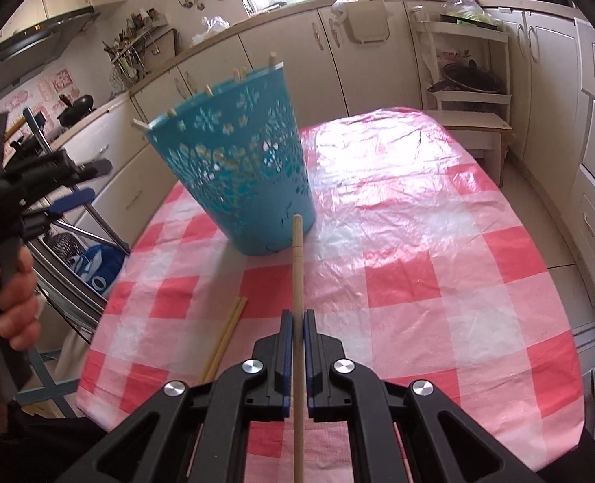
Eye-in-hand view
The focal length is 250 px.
How far is the pink checked tablecloth at [419, 245] from where the picture was taken? About 19.7 cm.
Which of the two, pixel [202, 184] or pixel [325, 101], is further from the camera? Pixel [325, 101] is deeper.
Could you estimate how far pixel [104, 351] is from the camera? About 21.1 cm from the camera.
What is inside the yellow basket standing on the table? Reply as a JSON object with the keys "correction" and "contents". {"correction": "The basket is teal, not yellow.", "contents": "thin wooden sticks"}
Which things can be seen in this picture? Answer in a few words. Basket, wooden sticks, checked tablecloth, gripper, cabinets, hand
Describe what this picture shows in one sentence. A black gripper holds a thin wooden stick over a kitchen table with a checked cloth, where a teal basket stands near more sticks, while a hand is visible at the left edge.
